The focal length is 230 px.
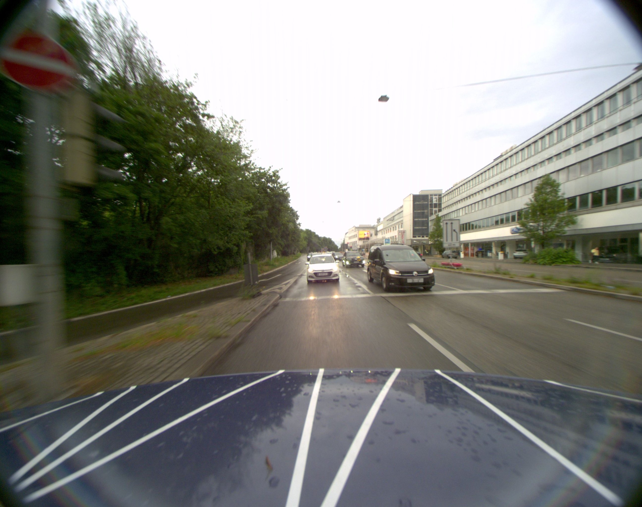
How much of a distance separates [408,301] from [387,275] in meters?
1.82

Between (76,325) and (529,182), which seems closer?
(76,325)

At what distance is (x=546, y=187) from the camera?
79.4ft

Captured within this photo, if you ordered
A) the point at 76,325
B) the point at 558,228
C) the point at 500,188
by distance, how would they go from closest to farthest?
the point at 76,325
the point at 558,228
the point at 500,188

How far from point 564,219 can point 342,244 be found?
43859 millimetres

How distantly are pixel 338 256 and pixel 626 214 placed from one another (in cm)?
3090

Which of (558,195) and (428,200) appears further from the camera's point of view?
(428,200)

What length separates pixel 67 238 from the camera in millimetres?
7456

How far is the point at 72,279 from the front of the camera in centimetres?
832

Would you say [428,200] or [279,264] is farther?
[428,200]

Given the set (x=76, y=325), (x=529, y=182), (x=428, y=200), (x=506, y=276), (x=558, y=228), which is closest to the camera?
(x=76, y=325)

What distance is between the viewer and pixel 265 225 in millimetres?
21572

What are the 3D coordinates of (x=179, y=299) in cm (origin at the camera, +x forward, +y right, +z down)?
(1050, -663, 202)

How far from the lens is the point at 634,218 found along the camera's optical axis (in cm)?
1898

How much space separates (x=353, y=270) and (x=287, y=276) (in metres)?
5.53

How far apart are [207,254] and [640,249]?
128 ft

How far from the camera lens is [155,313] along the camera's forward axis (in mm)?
7911

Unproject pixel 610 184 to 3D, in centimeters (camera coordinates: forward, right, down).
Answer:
(2068, 2648, -659)

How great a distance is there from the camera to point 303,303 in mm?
7480

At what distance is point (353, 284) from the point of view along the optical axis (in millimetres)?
10988

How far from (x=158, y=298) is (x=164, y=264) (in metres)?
3.26

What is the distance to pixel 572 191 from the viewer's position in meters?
24.3

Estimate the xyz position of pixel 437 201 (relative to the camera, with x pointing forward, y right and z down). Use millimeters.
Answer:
(72264, 37001, -17436)
